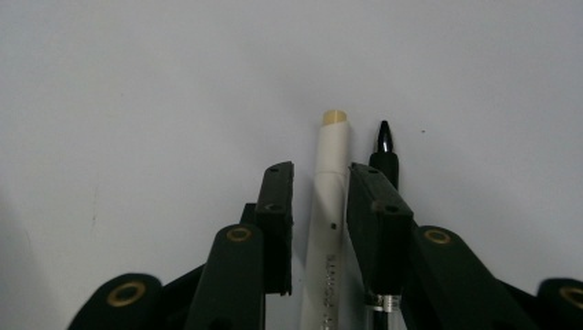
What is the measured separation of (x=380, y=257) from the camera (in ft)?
0.231

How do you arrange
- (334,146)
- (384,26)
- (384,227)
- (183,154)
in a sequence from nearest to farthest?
1. (384,227)
2. (334,146)
3. (183,154)
4. (384,26)

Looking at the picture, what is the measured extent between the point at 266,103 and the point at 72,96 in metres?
0.091

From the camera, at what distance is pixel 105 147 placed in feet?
0.427

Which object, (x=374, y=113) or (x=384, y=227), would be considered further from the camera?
(x=374, y=113)

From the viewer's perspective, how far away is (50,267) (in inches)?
4.46

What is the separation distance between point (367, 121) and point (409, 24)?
6.4 centimetres

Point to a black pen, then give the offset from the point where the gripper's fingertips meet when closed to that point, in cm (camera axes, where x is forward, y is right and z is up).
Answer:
(382,147), offset (1.0, 2.9, 1.4)

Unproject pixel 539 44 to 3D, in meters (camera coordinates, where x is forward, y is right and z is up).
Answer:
(0.151, 0.127, 0.061)

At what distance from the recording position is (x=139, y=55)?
147 mm

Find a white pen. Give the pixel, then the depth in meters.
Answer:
(330, 200), 0.092 meters

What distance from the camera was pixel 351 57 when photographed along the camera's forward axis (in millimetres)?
148

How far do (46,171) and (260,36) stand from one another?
0.377 feet

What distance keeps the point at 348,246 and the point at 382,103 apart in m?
0.075

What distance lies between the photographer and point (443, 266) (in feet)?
0.190

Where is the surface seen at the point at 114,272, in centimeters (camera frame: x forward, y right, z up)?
(11.2, -6.7, -4.1)

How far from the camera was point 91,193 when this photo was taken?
0.123 meters

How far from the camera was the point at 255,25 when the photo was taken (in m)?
0.155

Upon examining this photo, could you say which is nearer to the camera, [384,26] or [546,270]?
[546,270]
